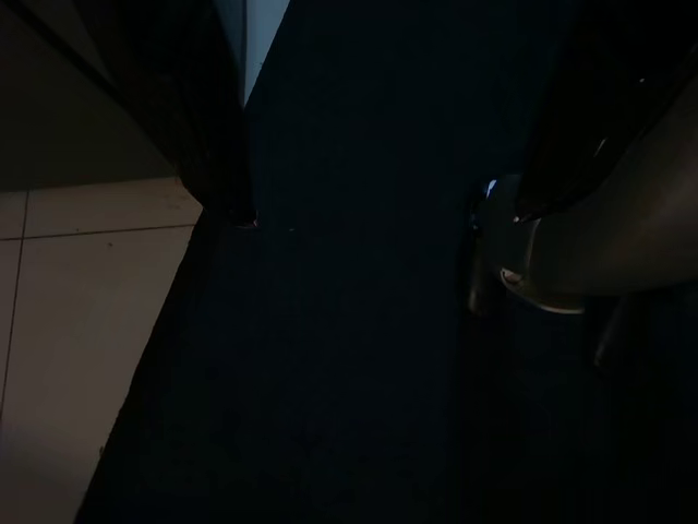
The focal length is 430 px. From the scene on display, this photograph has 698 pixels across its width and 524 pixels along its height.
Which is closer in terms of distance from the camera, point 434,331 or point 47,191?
point 434,331

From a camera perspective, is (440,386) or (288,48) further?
(288,48)

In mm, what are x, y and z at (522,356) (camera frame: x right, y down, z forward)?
(250, 127, 621)

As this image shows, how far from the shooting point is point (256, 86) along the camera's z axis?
32.67 inches

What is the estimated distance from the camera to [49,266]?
2.709 ft

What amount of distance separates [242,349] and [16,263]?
0.515 metres

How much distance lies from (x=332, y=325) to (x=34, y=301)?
1.912ft

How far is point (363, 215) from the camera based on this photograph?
71.9cm

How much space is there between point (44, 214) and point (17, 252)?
0.292 feet

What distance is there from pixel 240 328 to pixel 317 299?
0.136 metres

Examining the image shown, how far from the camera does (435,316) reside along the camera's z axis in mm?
660

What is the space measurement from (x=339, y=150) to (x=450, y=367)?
0.409 m

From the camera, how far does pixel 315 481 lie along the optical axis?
0.638 meters

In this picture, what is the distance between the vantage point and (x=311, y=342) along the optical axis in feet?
2.255

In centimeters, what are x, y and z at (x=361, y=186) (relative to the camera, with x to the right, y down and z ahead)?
(2.1, -13.9, 73.1)

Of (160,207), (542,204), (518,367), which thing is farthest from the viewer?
(160,207)

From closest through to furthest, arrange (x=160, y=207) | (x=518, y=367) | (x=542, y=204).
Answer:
(x=542, y=204)
(x=518, y=367)
(x=160, y=207)

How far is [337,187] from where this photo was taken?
0.737 metres

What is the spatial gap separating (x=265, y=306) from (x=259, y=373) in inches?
4.27

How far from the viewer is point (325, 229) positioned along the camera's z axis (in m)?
0.724

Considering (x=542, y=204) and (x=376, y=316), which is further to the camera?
(x=376, y=316)

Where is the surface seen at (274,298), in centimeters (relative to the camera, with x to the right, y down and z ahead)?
(-12.3, 4.9, 70.9)

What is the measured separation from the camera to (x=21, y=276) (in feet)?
2.718
